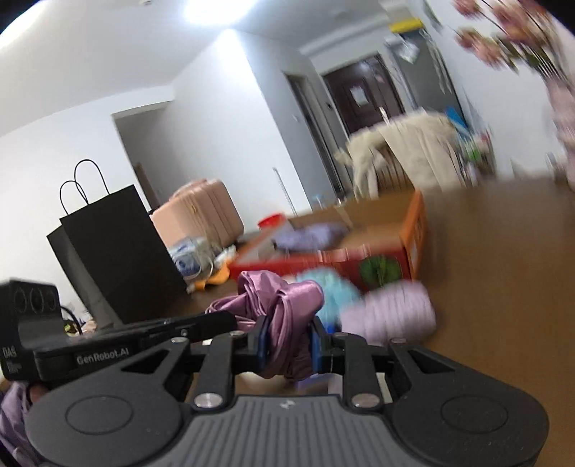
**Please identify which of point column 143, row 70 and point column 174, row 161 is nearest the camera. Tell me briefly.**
Point column 143, row 70, it seems.

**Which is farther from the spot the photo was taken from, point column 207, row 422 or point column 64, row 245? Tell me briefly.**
The farther one is point column 64, row 245.

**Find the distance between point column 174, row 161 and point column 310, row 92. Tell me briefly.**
Estimated: 2.43 metres.

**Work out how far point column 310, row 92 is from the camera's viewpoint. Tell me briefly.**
That's 3.71 metres.

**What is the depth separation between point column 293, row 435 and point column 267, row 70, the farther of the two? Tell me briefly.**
My estimate is 2.71 metres.

